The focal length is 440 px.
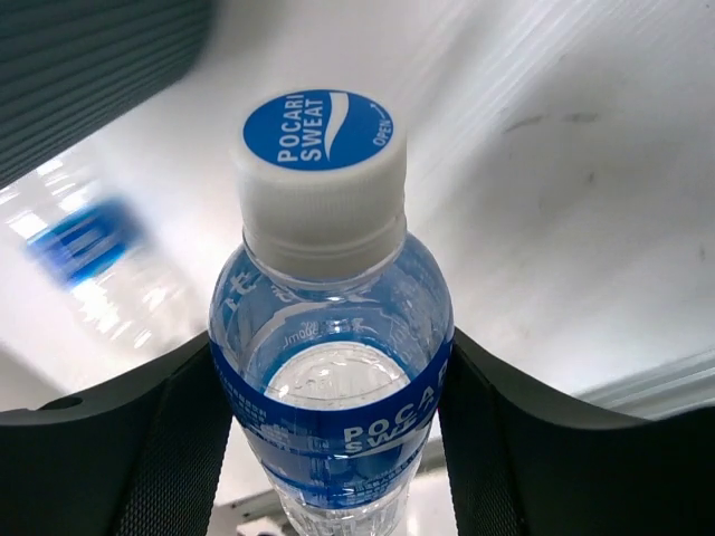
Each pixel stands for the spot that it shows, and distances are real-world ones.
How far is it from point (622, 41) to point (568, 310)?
127 millimetres

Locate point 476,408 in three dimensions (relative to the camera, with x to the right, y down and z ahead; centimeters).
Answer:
(2.5, 2.8, 9.2)

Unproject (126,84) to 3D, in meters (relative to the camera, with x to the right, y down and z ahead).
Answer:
(-0.096, -0.079, 0.179)

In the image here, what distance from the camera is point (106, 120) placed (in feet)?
0.626

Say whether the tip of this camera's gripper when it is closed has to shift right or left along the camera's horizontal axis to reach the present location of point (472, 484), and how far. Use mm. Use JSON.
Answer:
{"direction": "right", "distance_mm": 31}

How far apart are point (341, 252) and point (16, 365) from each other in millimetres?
1011

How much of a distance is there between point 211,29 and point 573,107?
0.555ft

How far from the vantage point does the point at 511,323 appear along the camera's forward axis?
24.8 cm

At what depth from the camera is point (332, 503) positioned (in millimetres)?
124

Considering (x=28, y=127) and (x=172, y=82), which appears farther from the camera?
(x=172, y=82)

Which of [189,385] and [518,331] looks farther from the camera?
[518,331]

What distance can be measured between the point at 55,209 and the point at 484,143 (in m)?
0.381

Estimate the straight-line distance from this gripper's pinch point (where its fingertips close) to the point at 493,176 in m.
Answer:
0.104

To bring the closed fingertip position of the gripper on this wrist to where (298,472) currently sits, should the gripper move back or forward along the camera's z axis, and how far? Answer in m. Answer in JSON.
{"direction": "back", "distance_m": 0.038}

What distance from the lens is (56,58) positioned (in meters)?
0.137

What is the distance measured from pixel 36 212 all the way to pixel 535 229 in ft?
1.437

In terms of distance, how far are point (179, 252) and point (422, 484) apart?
0.989 feet

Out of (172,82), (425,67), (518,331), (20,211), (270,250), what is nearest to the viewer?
(270,250)

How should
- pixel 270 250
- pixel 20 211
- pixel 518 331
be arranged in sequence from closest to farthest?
1. pixel 270 250
2. pixel 518 331
3. pixel 20 211

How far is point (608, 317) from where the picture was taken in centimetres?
21.8

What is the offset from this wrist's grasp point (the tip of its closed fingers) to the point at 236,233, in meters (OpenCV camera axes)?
(-0.078, -0.045, 0.155)

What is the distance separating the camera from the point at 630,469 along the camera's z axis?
0.151 feet

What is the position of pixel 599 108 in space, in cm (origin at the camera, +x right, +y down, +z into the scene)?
(9.2, -6.3, 16.4)

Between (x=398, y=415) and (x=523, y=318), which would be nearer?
(x=398, y=415)

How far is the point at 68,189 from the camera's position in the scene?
0.360m

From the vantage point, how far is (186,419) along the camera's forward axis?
96 millimetres

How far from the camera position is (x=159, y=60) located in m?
0.188
